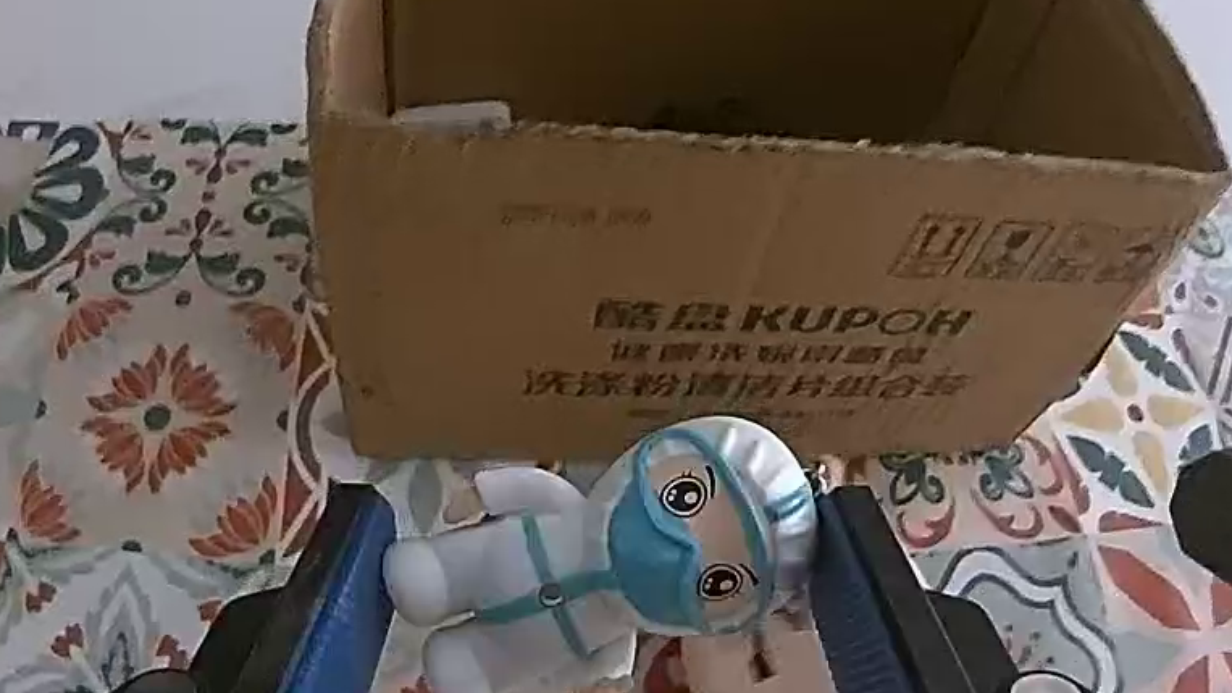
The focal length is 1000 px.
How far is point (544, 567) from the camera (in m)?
0.107
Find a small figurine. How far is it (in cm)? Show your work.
Position in the image: (696, 529)
Opposite edges: (399, 612), (815, 510)
Size in the image = √((815 − 399)² + (612 − 510)²) = 428 px
Real size ≈ 4.9 cm
Depth = focal length × real size ÷ size in the image = 1000 × 4.9 ÷ 428 = 11.4 cm
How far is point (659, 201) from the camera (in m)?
0.219
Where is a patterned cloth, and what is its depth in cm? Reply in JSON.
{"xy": [123, 441], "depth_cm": 30.2}
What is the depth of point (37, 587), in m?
0.263
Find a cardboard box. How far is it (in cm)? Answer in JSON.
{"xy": [850, 149], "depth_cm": 20.9}
